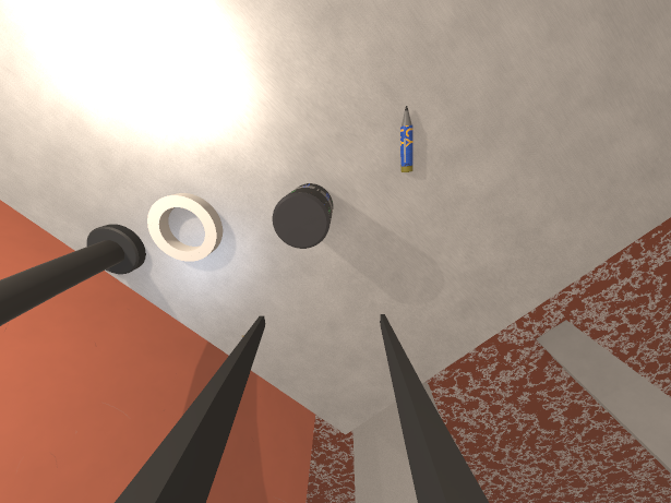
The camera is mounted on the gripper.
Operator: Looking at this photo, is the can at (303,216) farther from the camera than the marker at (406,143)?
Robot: no
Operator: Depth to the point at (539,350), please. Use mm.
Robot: About 1366 mm from the camera.
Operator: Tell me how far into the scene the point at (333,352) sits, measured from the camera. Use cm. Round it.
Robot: It's 53 cm away.
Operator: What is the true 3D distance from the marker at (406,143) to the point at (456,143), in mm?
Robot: Around 81 mm.
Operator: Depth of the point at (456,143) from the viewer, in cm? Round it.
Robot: That's 38 cm.
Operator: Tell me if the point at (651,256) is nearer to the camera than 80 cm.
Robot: no
